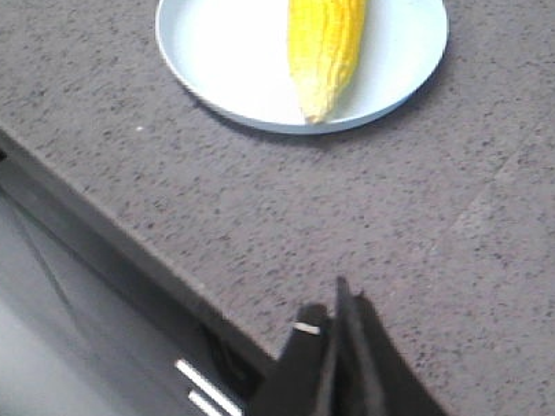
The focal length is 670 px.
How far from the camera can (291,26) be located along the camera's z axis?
0.381 metres

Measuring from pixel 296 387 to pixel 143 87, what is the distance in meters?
0.352

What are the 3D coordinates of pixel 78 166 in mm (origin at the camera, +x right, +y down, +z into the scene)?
(-108, -23, 381)

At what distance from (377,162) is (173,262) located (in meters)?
0.126

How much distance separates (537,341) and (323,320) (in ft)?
0.823

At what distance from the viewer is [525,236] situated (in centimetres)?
35.4

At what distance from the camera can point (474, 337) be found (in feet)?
1.061

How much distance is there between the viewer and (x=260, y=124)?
15.00 inches

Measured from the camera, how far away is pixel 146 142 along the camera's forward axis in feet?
1.282

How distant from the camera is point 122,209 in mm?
365

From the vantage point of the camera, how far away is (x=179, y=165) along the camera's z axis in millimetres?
381

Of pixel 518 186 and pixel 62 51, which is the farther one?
pixel 62 51

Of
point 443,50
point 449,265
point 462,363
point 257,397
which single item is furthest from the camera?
point 443,50

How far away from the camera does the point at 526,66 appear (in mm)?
427

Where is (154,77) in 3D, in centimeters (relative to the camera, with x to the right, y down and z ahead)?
(-7.5, -8.0, 41.9)

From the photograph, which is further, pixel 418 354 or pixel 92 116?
pixel 92 116

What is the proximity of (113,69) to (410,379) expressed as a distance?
0.372 meters

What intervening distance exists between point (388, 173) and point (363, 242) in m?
0.048

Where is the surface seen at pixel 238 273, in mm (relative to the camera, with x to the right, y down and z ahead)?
(-19, 33, 343)

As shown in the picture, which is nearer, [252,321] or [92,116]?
[252,321]

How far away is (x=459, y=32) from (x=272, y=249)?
0.210 meters

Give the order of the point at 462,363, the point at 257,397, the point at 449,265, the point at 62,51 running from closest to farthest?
the point at 257,397 → the point at 462,363 → the point at 449,265 → the point at 62,51

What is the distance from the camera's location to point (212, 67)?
16.45 inches
